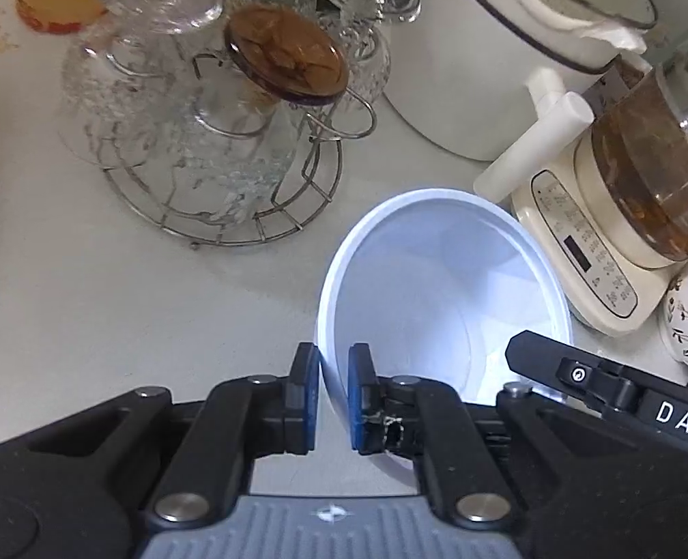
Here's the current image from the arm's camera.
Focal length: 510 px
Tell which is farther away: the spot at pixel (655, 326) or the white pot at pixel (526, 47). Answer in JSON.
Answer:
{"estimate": "spot at pixel (655, 326)"}
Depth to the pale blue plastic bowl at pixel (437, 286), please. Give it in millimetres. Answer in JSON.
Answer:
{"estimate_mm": 223}
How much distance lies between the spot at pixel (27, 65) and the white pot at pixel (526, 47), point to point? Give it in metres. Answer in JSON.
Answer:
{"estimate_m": 0.349}
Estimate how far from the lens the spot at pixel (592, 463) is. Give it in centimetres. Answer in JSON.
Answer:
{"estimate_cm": 6.9}
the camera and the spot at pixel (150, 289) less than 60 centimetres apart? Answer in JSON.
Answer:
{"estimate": true}
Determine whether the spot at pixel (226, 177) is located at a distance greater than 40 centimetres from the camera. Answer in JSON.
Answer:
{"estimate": false}
